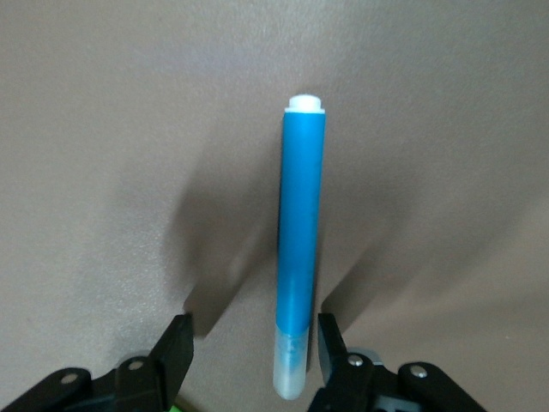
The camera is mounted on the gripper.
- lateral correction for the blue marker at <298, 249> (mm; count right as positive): 20
